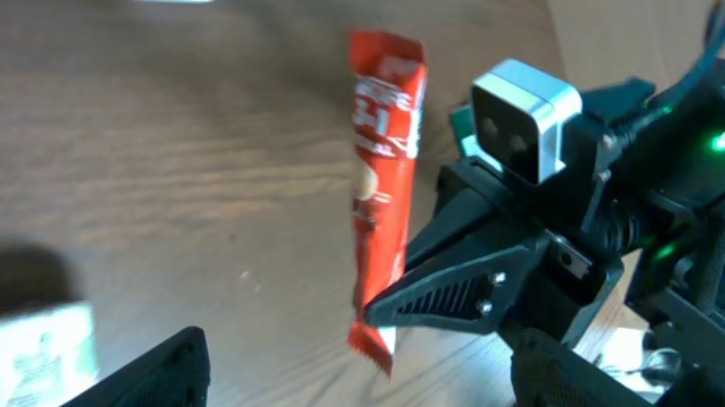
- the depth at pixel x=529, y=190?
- 0.215 m
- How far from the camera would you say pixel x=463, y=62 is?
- 0.657 m
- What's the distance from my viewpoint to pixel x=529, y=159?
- 0.181 m
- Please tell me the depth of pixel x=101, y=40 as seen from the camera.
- 0.331 m
